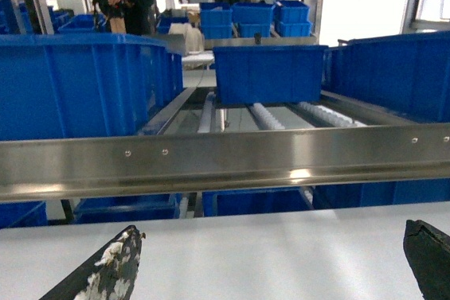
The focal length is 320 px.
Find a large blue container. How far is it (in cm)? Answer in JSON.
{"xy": [265, 75], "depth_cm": 97.7}
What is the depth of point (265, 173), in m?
0.53
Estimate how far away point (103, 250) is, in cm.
8.4
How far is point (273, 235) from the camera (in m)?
0.55
